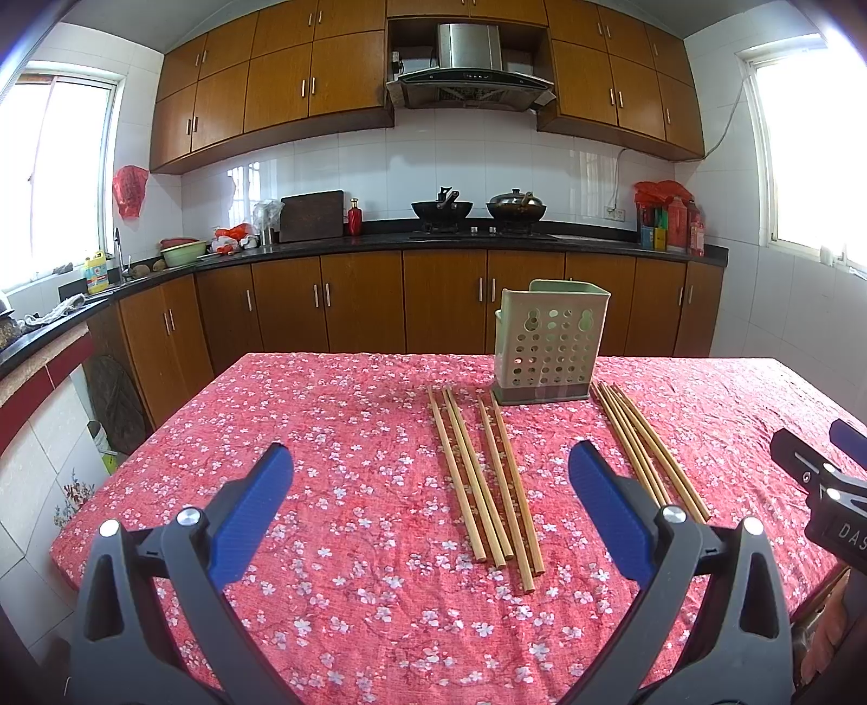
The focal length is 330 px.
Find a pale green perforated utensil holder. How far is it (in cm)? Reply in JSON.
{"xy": [548, 344], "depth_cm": 37.4}
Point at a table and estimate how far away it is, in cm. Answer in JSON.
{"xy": [324, 434], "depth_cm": 34.8}
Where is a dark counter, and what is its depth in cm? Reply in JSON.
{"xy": [379, 241], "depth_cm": 147.0}
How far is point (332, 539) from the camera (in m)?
0.22
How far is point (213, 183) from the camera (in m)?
1.75
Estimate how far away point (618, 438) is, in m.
0.32
